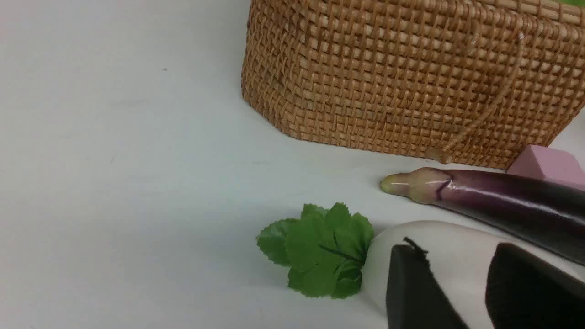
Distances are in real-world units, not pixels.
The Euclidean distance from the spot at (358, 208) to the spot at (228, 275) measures 9.9 cm.
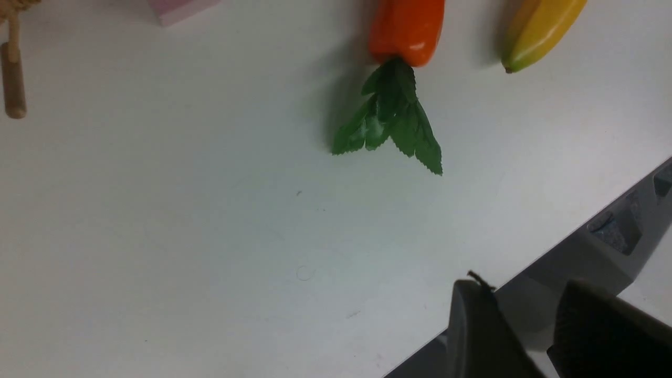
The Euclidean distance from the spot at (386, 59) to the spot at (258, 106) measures 8.0 cm.
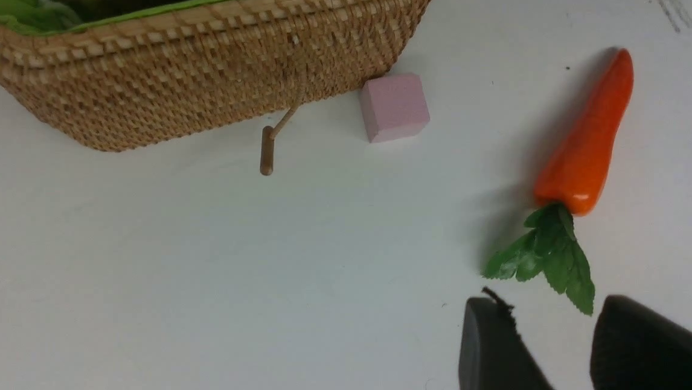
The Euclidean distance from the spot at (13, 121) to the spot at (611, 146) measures 39.5 cm.
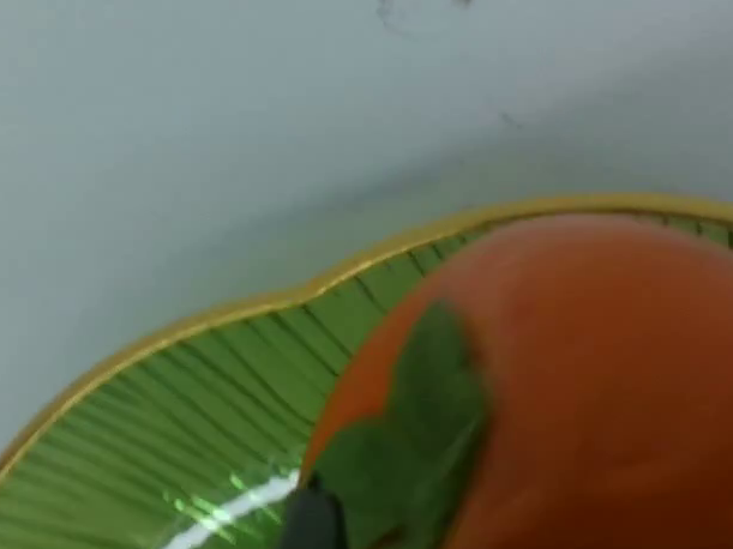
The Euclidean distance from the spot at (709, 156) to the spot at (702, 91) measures 1.4 cm.
